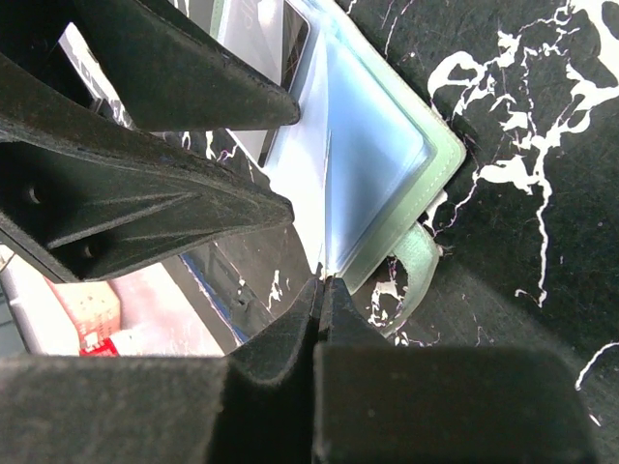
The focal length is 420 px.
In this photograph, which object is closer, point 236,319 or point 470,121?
point 470,121

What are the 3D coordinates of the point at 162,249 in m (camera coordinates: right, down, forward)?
(-0.053, 0.007, 0.158)

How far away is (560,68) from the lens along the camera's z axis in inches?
4.42

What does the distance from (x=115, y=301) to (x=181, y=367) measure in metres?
0.818

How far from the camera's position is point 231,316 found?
0.370 metres

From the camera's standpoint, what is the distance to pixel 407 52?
0.496 ft

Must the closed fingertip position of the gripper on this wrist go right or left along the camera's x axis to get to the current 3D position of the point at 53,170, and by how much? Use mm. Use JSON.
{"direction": "left", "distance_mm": 82}

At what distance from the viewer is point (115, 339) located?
78.9cm

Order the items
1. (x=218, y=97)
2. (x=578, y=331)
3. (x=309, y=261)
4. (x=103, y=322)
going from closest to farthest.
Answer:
(x=578, y=331), (x=218, y=97), (x=309, y=261), (x=103, y=322)

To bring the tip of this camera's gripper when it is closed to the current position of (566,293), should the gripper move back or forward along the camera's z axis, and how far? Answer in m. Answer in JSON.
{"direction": "back", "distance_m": 0.019}

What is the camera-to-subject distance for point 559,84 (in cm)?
11.4

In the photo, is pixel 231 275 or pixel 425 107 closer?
pixel 425 107

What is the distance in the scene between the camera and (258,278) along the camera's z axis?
0.997 ft

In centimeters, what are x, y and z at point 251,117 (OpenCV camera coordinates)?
(-2.5, -5.1, 18.8)

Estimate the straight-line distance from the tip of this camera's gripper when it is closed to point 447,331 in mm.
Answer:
65

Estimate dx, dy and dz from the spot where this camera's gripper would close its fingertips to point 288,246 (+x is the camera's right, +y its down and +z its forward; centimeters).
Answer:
(-1.7, -1.1, 10.8)

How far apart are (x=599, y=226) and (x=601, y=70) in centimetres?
4.4

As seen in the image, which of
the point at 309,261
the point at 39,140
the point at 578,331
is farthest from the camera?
the point at 309,261

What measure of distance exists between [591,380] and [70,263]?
17.9 centimetres

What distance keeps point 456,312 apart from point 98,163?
0.140 metres

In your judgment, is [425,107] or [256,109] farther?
[256,109]

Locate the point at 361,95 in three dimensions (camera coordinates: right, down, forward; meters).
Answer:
(0.021, -0.054, 0.164)

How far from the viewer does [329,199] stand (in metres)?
0.197

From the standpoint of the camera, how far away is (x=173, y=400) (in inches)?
1.24

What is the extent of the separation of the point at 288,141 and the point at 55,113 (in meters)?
0.111

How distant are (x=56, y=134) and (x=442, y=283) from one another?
0.140m

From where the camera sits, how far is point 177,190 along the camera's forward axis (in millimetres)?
140
